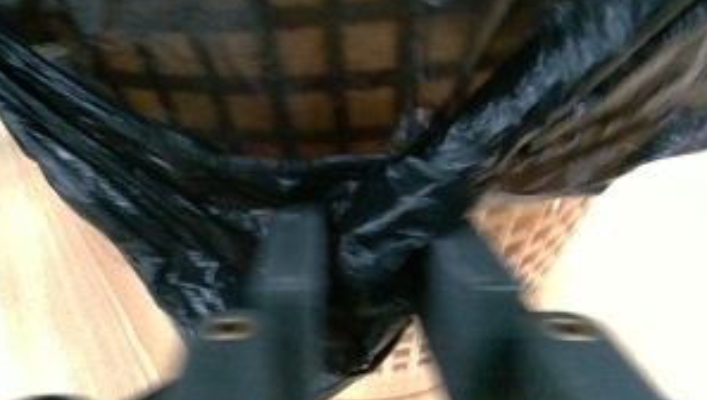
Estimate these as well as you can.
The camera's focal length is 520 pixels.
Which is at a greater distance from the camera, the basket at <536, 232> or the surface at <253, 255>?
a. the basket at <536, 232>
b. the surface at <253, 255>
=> a. the basket at <536, 232>
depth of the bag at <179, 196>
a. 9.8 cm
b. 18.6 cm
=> a. 9.8 cm
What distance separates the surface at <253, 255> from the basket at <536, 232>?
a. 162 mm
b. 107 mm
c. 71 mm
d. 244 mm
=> b. 107 mm
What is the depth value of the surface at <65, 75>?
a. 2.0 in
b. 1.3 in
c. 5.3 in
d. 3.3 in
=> d. 3.3 in
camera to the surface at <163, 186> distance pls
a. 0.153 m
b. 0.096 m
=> b. 0.096 m
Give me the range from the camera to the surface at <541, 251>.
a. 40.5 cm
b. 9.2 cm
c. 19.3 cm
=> c. 19.3 cm
